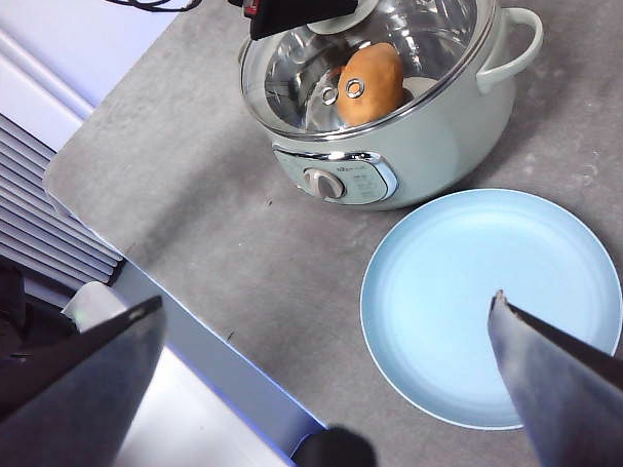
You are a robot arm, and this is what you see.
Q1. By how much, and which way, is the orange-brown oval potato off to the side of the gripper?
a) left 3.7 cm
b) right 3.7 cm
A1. b) right 3.7 cm

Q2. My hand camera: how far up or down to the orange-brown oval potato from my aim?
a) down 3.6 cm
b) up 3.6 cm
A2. b) up 3.6 cm

